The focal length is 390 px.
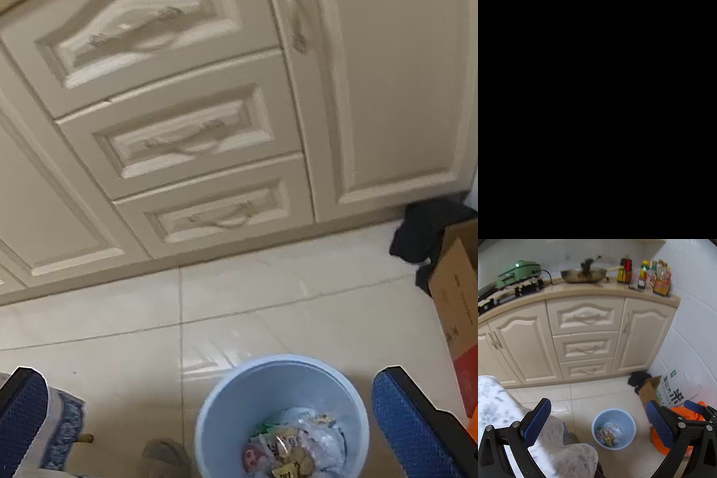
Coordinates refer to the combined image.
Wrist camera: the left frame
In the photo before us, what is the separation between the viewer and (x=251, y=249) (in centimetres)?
102.6

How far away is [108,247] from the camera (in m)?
0.942

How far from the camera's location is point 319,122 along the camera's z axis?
709mm

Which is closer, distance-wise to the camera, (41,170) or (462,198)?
(41,170)

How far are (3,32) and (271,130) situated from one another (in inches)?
19.89

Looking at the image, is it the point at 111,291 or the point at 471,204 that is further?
the point at 111,291

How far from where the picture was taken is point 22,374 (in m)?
0.094

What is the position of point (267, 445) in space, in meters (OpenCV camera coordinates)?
(0.062, 0.400, 0.689)

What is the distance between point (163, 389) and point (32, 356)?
0.454 metres

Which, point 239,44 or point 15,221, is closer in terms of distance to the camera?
point 239,44

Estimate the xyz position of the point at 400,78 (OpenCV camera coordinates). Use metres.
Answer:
(0.299, -0.293, 0.632)

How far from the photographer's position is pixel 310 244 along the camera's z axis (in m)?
1.023

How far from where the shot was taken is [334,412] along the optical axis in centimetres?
67.5

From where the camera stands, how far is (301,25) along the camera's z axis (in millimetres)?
548

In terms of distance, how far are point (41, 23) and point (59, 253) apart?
61.7 centimetres

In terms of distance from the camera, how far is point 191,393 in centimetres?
85.6

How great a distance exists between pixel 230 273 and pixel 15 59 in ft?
2.373

